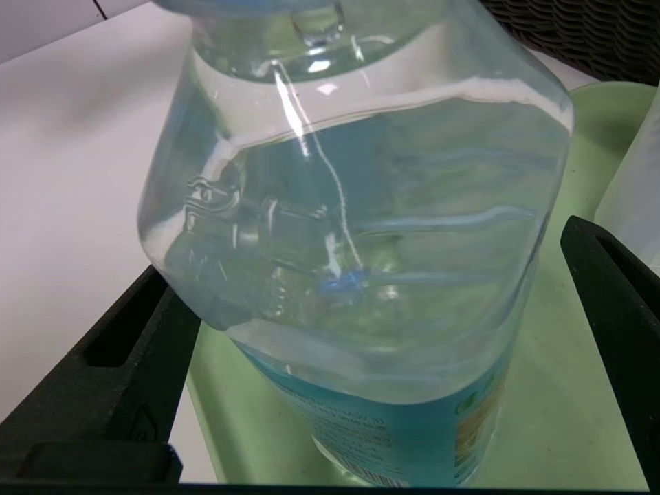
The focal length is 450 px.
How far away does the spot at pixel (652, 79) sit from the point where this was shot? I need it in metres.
~0.217 m
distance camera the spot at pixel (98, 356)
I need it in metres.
~0.080 m
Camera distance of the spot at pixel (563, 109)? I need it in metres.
~0.227 m
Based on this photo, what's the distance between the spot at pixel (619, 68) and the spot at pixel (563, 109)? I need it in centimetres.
~4.1 cm
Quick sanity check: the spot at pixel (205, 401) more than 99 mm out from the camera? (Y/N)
Y
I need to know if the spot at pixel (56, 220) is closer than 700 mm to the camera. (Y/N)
Y
